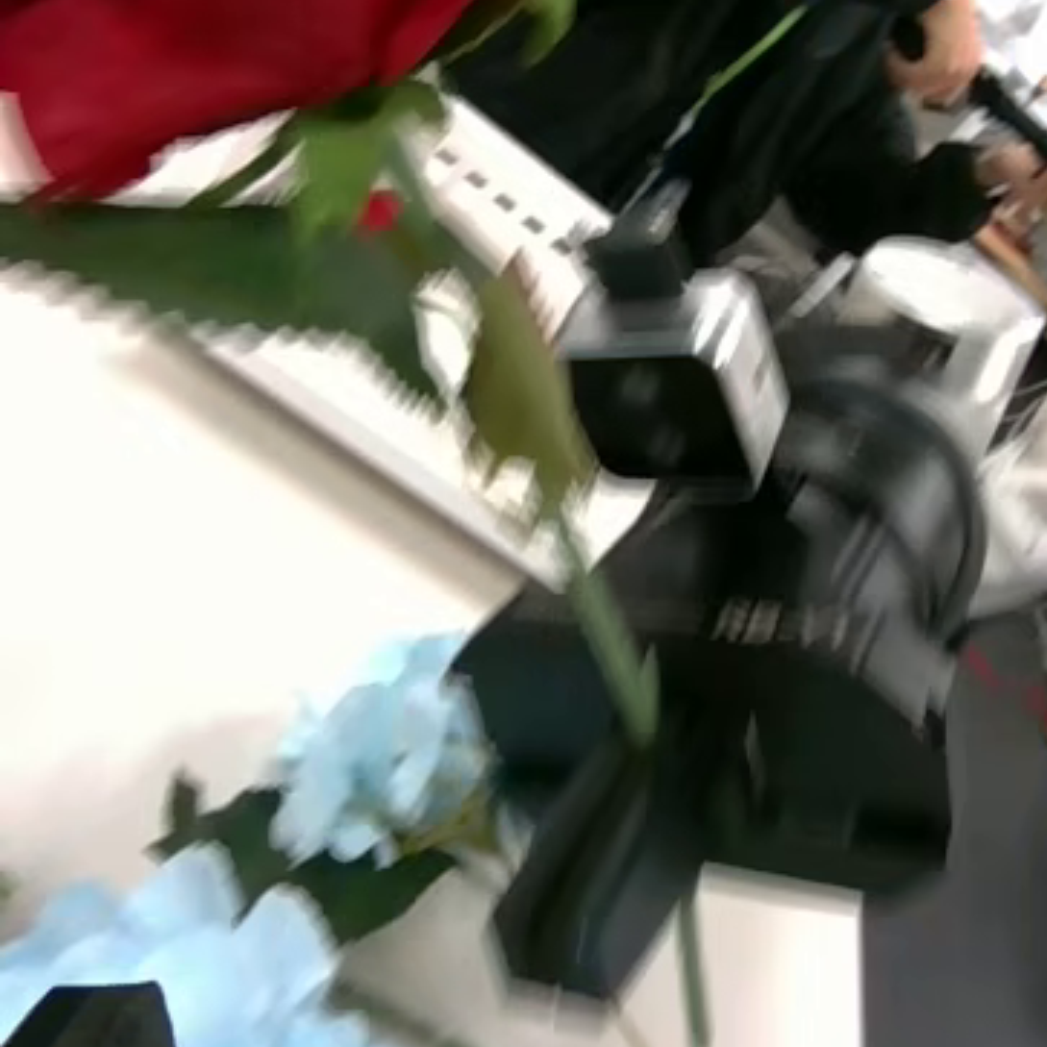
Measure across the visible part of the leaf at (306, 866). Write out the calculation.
Actual size ~ 9.9 cm
Edge pixels: (164, 813), (410, 905)
Size in the image = sqrt((410 - 164)**2 + (905 - 813)**2) = 263 px
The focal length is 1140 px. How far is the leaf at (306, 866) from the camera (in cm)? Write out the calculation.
Depth = focal length * actual size / size in the image = 1140 * 9.9 / 263 = 42.9 cm
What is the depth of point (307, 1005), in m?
0.288
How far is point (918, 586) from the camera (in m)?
0.270
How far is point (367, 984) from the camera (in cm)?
42.1
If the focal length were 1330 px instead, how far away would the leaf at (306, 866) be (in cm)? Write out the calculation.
Depth = focal length * actual size / size in the image = 1330 * 9.9 / 263 = 50.1 cm
